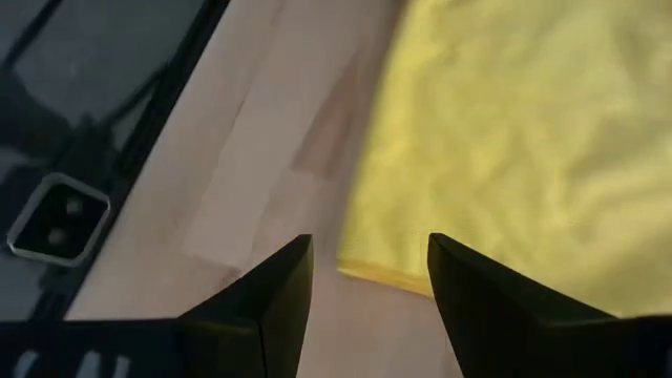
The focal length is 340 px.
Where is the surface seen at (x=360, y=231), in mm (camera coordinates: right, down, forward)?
(11, 25, 207)

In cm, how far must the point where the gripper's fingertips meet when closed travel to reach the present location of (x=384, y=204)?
10.4

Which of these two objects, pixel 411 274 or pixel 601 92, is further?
pixel 601 92

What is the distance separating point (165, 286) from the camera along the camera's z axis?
0.203 metres

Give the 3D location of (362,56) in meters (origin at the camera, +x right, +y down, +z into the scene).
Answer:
(0.015, -0.100, 0.255)

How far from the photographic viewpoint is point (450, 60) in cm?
24.8

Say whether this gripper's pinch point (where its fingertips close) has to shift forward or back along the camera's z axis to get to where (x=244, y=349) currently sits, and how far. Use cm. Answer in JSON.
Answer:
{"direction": "back", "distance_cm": 5.8}

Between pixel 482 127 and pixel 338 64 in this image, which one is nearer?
pixel 482 127

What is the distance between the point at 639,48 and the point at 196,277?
337 millimetres

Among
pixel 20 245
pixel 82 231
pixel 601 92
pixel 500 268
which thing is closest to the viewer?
pixel 500 268

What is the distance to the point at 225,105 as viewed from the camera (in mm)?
248

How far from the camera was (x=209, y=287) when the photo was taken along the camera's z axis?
201 mm

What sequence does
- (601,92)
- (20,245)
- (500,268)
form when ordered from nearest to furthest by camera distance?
(500,268)
(20,245)
(601,92)

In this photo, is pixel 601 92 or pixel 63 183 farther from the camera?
pixel 601 92

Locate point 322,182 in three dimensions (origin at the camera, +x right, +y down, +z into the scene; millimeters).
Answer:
(-13, -5, 220)

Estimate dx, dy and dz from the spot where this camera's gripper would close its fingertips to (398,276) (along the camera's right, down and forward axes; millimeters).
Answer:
(21, 31, 86)

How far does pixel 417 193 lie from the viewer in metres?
0.213

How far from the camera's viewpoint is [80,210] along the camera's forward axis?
0.654 feet

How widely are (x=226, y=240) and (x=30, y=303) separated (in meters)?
0.118

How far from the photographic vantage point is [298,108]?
242mm

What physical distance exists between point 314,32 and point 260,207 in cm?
14.7

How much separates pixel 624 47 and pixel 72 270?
0.393m

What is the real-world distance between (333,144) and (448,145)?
7.6 cm

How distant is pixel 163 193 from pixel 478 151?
0.209 metres

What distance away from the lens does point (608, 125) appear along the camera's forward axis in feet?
0.722

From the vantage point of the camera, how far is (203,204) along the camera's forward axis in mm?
221

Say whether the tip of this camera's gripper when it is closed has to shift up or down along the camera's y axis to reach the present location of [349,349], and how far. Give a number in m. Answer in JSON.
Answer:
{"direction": "down", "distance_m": 0.068}
